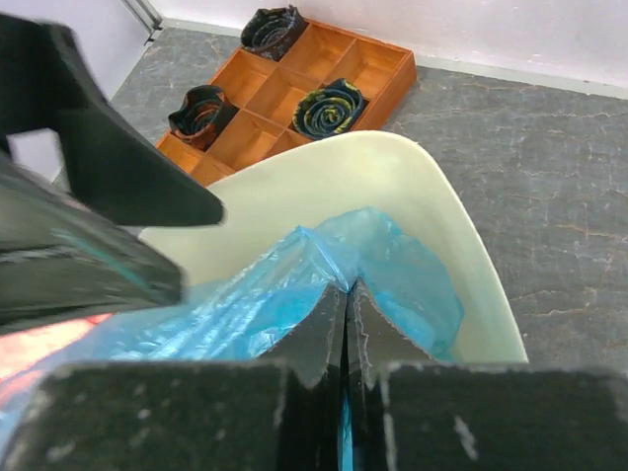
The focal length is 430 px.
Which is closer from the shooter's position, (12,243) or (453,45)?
(12,243)

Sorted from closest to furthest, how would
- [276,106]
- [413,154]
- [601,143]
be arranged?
[413,154], [601,143], [276,106]

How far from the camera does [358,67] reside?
24.08 inches

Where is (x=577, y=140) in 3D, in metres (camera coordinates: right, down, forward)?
(0.306, -0.110, 0.469)

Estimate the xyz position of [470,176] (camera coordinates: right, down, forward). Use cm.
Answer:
(18.8, -7.1, 49.7)

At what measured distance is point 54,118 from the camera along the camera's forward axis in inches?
8.38

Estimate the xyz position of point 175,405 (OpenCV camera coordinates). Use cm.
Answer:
(-1.0, 1.3, 3.3)

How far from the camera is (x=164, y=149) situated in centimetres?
63.4

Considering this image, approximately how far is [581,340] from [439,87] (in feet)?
1.177

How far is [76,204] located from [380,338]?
0.103 m

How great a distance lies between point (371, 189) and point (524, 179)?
29.7cm

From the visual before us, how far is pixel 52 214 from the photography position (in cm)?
13.1

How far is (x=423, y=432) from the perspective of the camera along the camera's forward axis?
0.030m

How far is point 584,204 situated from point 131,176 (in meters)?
0.441

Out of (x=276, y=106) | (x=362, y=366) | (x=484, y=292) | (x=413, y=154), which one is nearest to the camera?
(x=362, y=366)

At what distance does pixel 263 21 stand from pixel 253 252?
0.471m

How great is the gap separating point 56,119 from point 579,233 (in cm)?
46.1

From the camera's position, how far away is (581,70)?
0.498 m

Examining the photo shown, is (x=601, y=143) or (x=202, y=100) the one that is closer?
(x=601, y=143)

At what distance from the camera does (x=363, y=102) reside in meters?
0.525

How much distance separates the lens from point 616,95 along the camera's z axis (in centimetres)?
47.3

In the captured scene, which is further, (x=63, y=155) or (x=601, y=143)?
(x=601, y=143)

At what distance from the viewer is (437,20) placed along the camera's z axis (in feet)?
1.786
